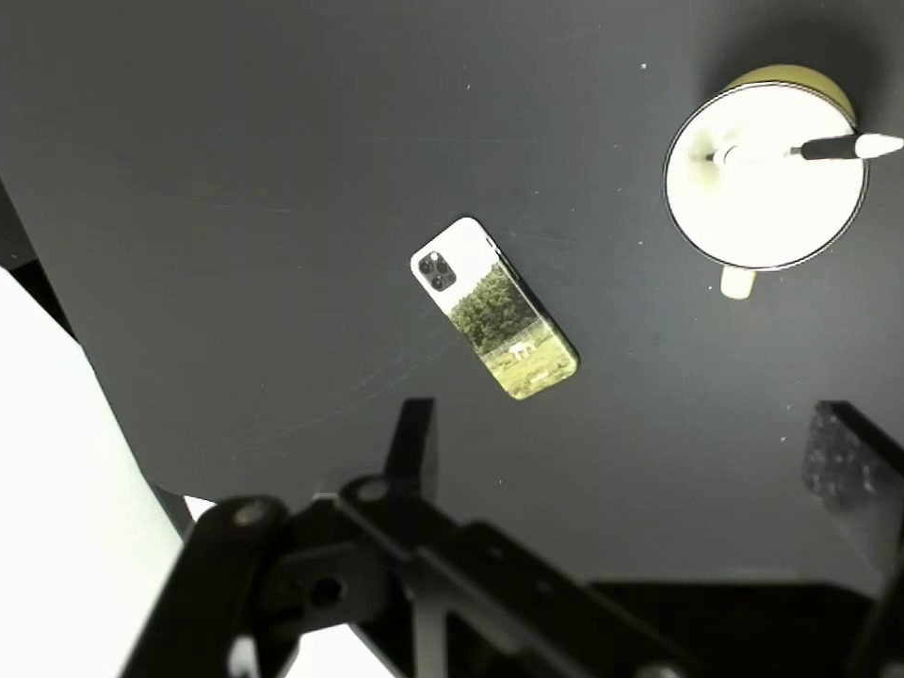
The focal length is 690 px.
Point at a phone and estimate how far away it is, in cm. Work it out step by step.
Position in the image: (461, 269)
Endpoints: (436, 235), (549, 385)
Size in pixels = √((549 - 436)² + (385 - 235)²) = 188 px
Physical size ≈ 15.2 cm
Depth = focal length × physical size / size in pixels = 690 × 15.2 / 188 = 55.8 cm
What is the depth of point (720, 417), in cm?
52.8
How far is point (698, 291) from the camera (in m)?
0.485
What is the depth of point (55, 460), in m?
1.085
